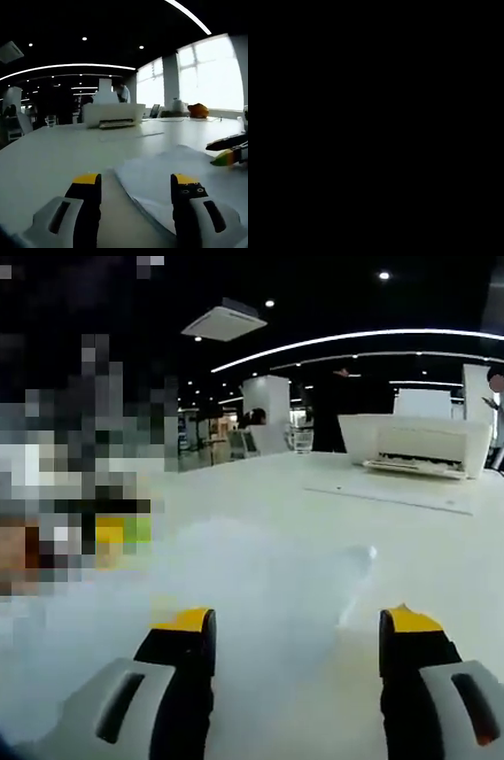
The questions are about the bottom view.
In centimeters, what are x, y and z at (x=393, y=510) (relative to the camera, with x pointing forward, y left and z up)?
(28.6, -18.8, -0.4)

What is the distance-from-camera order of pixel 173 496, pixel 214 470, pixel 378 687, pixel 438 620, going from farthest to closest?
1. pixel 214 470
2. pixel 173 496
3. pixel 438 620
4. pixel 378 687

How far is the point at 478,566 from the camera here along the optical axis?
0.434 feet

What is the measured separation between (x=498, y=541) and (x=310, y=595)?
0.729 ft

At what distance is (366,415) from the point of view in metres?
0.550

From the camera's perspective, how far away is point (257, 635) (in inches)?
4.79

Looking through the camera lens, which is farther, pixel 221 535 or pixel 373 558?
pixel 221 535

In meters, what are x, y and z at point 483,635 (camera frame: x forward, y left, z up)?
(0.075, -0.127, -0.077)

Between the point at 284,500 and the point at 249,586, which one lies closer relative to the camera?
the point at 249,586

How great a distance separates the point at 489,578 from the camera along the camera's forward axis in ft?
0.377

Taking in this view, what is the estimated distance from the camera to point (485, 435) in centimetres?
33.9

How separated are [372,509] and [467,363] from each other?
19.194 ft

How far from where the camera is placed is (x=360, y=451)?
63.1cm

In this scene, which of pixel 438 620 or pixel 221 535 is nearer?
pixel 438 620

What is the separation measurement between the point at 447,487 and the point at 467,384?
207.50 inches

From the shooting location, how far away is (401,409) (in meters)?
0.708

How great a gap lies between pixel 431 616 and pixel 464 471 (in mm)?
548

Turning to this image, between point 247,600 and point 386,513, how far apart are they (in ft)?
0.720

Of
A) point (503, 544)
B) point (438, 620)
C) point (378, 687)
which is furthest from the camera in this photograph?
point (503, 544)

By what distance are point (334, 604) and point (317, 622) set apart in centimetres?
2.1

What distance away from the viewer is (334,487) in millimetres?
427

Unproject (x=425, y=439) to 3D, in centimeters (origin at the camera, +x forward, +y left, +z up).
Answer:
(48.3, -43.4, 17.9)

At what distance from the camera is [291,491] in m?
0.425
